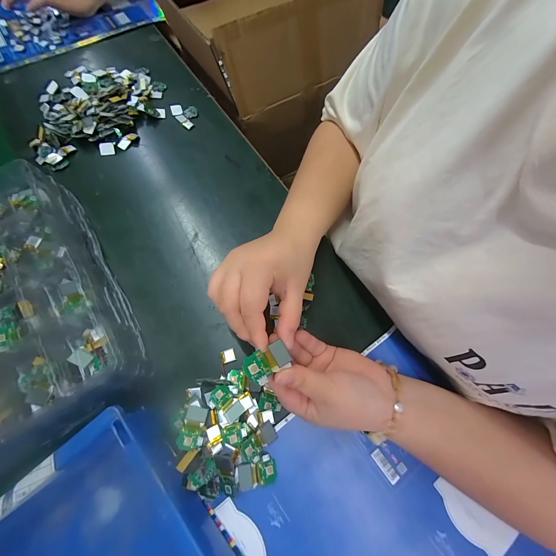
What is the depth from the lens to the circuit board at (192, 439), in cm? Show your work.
Opposite edges: (177, 437), (204, 437)
Physical size across the view ≈ 2.8 cm
Apparent size = 204 − 177 = 27 px
Focal length ≈ 250 px
Depth = focal length × physical size / apparent size = 250 × 2.8 / 27 = 25.9 cm
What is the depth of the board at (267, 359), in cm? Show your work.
Opposite edges: (247, 376), (287, 350)
Physical size across the view ≈ 4.0 cm
Apparent size = √((287 − 247)² + (376 − 350)²) = 48 px
Depth = focal length × physical size / apparent size = 250 × 4.0 / 48 = 20.8 cm
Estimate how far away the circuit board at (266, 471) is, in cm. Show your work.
Opposite edges: (264, 453), (268, 484)
Physical size across the view ≈ 3.2 cm
Apparent size = √((268 − 264)² + (484 − 453)²) = 31 px
Depth = focal length × physical size / apparent size = 250 × 3.2 / 31 = 25.8 cm
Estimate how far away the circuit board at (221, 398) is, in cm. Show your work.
Opposite edges: (209, 397), (234, 396)
Physical size across the view ≈ 2.7 cm
Apparent size = √((234 − 209)² + (397 − 396)²) = 25 px
Depth = focal length × physical size / apparent size = 250 × 2.7 / 25 = 27.0 cm
